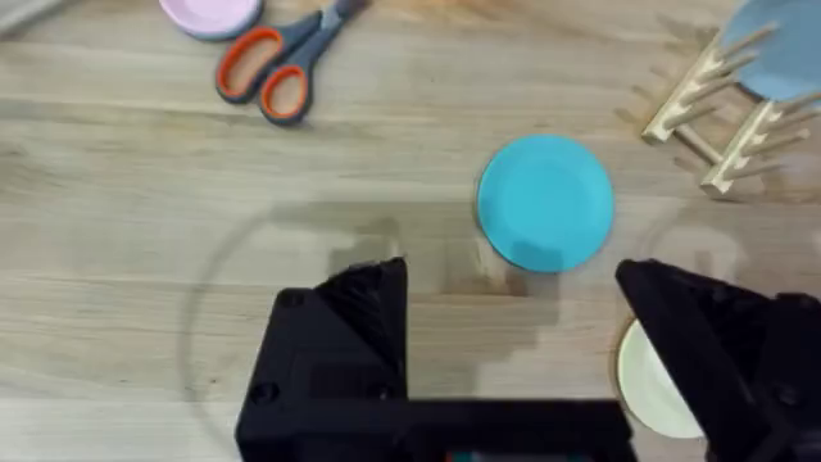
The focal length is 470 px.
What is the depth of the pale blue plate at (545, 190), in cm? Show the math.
Actual span ≈ 11.3 cm
Edges: (545, 135), (545, 271)
Span in the image = 271 - 135 = 136 px
Distance = focal length · actual span / span in the image = 470 · 11.3 / 136 = 39.1 cm
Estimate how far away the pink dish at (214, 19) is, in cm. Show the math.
Actual span ≈ 6.3 cm
Edges: (172, 19), (255, 19)
Span in the image = 255 - 172 = 83 px
Distance = focal length · actual span / span in the image = 470 · 6.3 / 83 = 35.7 cm
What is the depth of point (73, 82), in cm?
37.1
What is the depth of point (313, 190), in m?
0.38
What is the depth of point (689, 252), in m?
0.40
